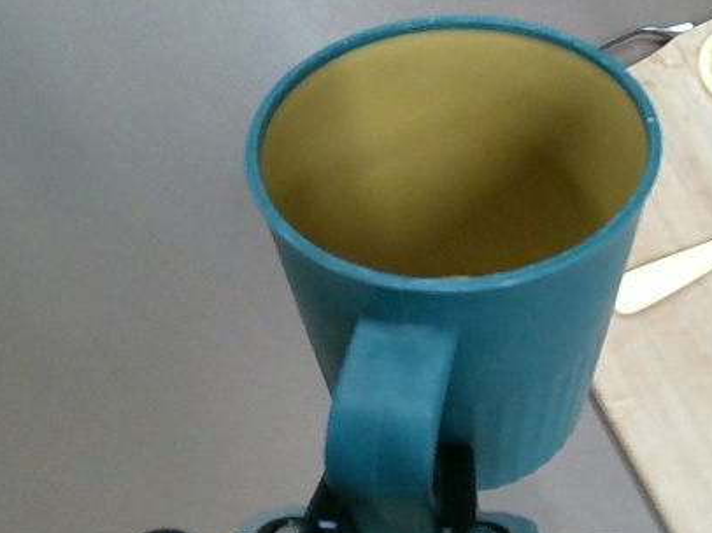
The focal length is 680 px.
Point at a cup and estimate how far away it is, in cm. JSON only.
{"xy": [453, 170], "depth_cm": 18.1}
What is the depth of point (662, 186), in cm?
41.5
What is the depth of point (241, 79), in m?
0.438
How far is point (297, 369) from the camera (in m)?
0.402
